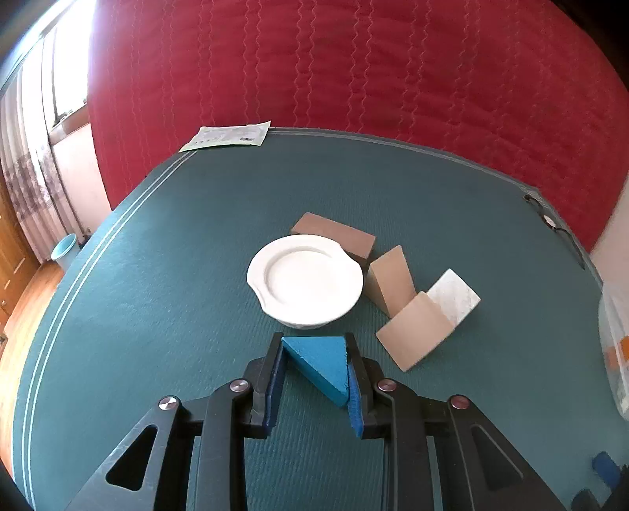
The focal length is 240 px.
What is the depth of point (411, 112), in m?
0.355
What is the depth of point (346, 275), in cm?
14.0
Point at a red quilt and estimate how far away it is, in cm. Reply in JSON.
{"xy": [468, 100], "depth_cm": 30.7}
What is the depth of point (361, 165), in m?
0.292
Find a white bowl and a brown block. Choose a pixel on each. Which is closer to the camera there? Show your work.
White bowl: at (304, 281), depth ≈ 14.0 cm
Brown block: at (354, 242), depth ≈ 17.0 cm
Compare the depths: 14.0 < 17.0
Answer: white bowl
